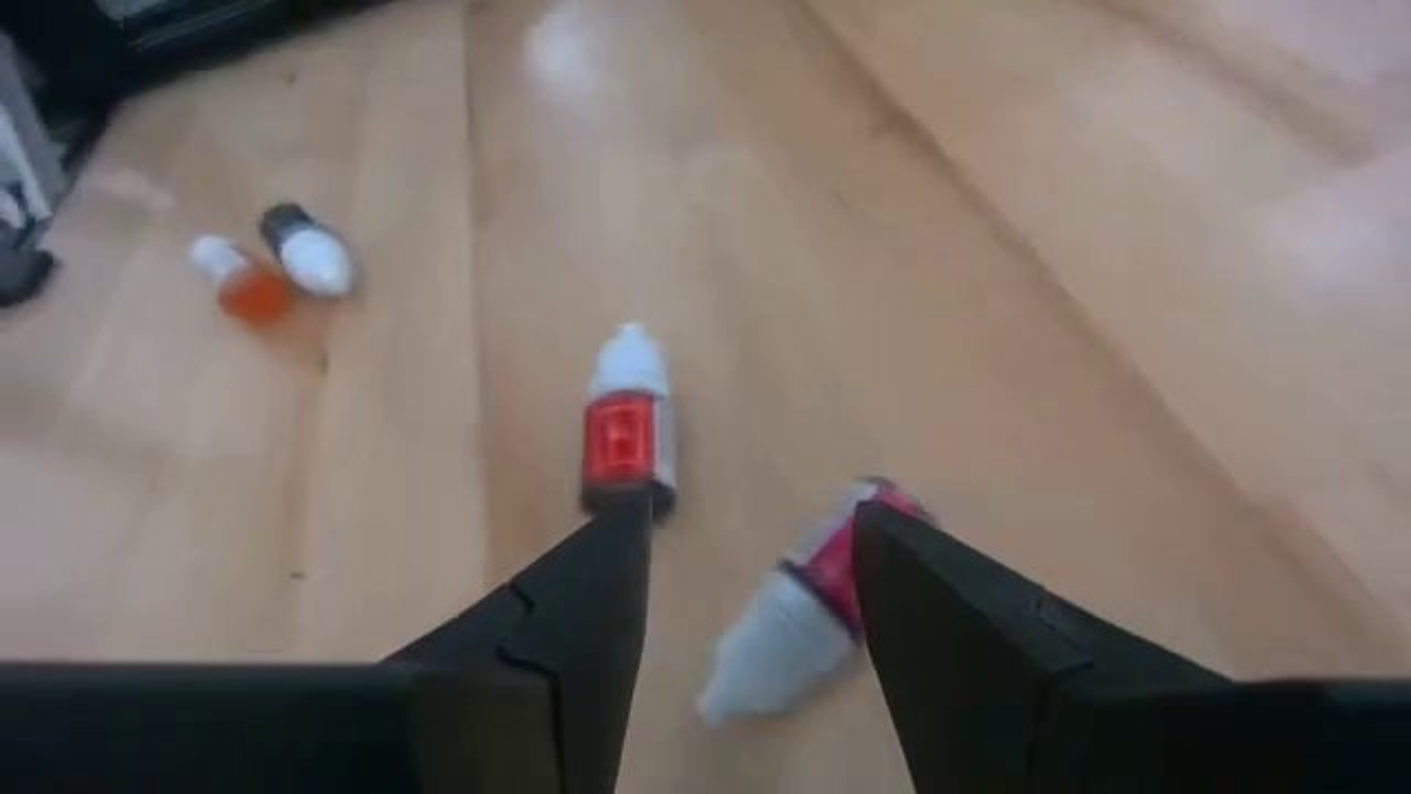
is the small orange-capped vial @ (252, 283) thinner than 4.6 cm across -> yes
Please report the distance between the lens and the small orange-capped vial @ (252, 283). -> 22.1 cm
